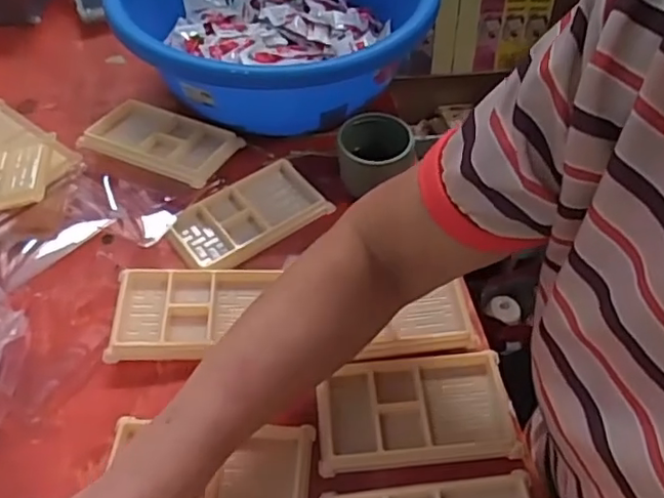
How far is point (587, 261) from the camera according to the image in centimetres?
29.0

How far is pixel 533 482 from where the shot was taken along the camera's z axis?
42.1 centimetres

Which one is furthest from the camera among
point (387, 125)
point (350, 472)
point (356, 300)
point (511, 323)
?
point (511, 323)

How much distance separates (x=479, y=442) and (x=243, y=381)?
6.92 inches

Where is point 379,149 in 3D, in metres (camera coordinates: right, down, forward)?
(0.045, -0.094, 0.582)

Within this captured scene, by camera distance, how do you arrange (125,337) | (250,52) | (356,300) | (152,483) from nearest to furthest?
(152,483), (356,300), (125,337), (250,52)

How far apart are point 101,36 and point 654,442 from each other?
69.9 centimetres

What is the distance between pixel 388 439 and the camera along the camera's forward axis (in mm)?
440

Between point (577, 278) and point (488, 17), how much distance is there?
2.865 ft

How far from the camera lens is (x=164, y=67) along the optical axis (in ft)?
1.759

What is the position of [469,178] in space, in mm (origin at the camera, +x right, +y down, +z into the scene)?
(73, -37, 328)

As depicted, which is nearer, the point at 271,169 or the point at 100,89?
the point at 271,169

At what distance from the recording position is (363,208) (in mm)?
400

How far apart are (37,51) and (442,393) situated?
0.607 m

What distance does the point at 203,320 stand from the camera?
0.494 metres

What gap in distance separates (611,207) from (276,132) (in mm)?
402

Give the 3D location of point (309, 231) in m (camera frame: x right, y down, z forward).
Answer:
(-0.019, -0.016, 0.560)

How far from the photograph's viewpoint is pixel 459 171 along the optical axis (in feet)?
1.097

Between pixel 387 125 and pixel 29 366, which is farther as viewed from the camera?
pixel 387 125

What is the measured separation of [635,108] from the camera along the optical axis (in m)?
0.250

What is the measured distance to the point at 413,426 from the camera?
0.449 m

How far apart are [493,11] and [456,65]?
0.368 feet

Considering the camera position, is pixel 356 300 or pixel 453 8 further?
pixel 453 8
